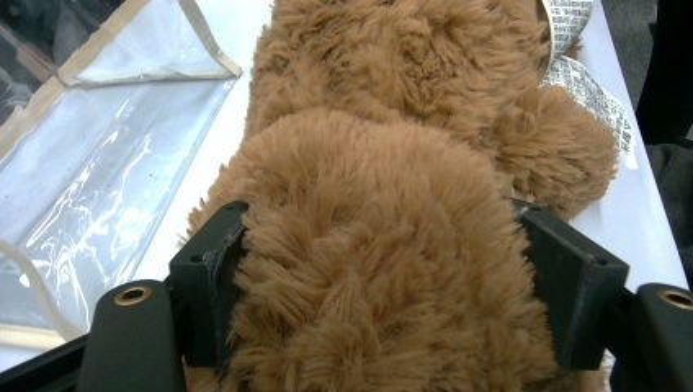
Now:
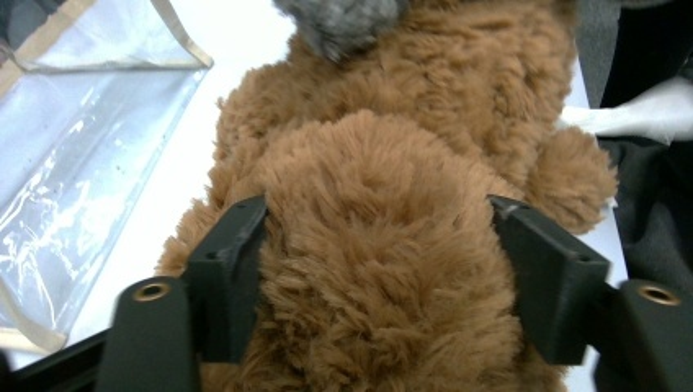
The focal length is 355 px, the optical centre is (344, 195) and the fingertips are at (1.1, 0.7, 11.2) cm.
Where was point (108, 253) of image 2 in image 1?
[139, 261]
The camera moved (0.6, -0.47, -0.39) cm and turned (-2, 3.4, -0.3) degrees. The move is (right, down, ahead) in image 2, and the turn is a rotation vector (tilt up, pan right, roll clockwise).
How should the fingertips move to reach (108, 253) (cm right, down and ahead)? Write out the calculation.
Same point in image 1: (139, 261)
Lens distortion: small
Corrected for the turn = (139, 261) rotated by (2, -3.4, 0.3) degrees = (111, 249)
Disparity in y = 249 - 253 = -4 px, too small to triangulate
Depth by eye ≈ 22.9 cm
Right of the camera ≈ -15.4 cm
Down from the camera ≈ 3.8 cm
Offset = (right, down, depth) - fingertips = (-15.4, 3.8, 22.9) - (1.1, 0.7, 11.2) = (-16.5, 3.1, 11.7) cm
Between the fingers? no
